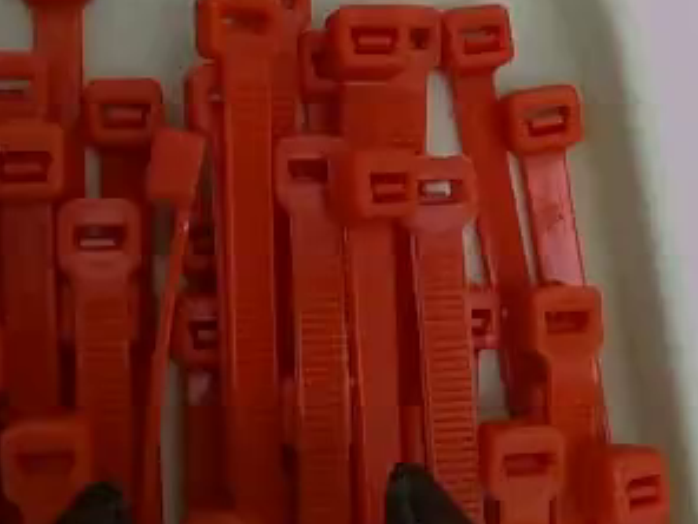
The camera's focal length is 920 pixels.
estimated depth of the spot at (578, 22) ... 12.3 centimeters
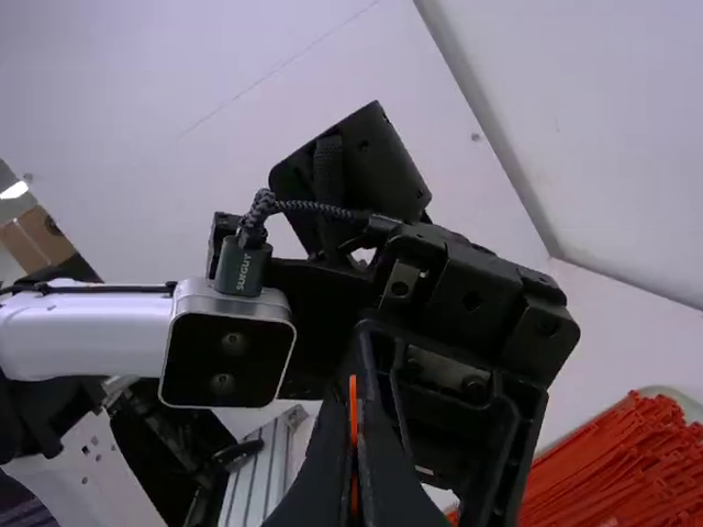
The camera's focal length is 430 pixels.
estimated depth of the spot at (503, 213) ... 87.5 centimeters
